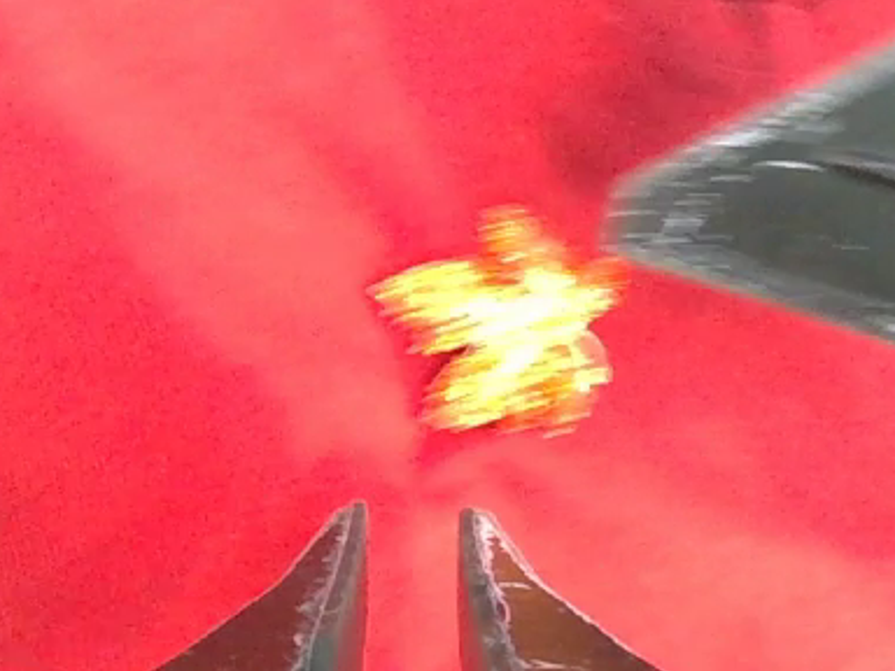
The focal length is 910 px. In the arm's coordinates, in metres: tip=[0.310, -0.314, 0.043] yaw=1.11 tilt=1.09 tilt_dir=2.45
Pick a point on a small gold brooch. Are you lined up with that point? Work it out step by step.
Small gold brooch: pixel (513, 308)
Where the gripper would land if lowered vertically: (349, 541)
Error right in the picture ≈ 0.033 m
Error up in the picture ≈ 0.048 m
Picture right, in the arm's axes = (cos(yaw), sin(yaw)) = (cos(1.11), sin(1.11)) = (0.445, 0.896)
Picture up, in the arm's axes = (-sin(yaw), cos(yaw)) = (-0.896, 0.445)
Move = error right × picture right + error up × picture up = 0.033 × (0.445, 0.896) + 0.048 × (-0.896, 0.445) = (-0.028, 0.051) m
Goal = tip + move = (0.310, -0.314) + (-0.028, 0.051) = (0.282, -0.263) m
Distance to move = √((-0.028)² + 0.051²) = 0.058 m
Lined up (within 0.02 m)? 0.058 ≥ 0.02, so no
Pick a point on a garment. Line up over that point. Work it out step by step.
Garment: pixel (57, 150)
Where the gripper would land if lowered vertically: (349, 541)
Error right in the picture ≈ -0.057 m
Error up in the picture ≈ 0.071 m
Picture right, in the arm's axes = (cos(yaw), sin(yaw)) = (cos(1.11), sin(1.11)) = (0.445, 0.896)
Picture up, in the arm's axes = (-sin(yaw), cos(yaw)) = (-0.896, 0.445)
Move = error right × picture right + error up × picture up = -0.057 × (0.445, 0.896) + 0.071 × (-0.896, 0.445) = (-0.089, -0.019) m
Goal = tip + move = (0.310, -0.314) + (-0.089, -0.019) = (0.221, -0.333) m
Distance to move = √((-0.089)² + (-0.019)²) = 0.091 m
Already lined up (within 0.02 m)? 0.091 ≥ 0.02, so no
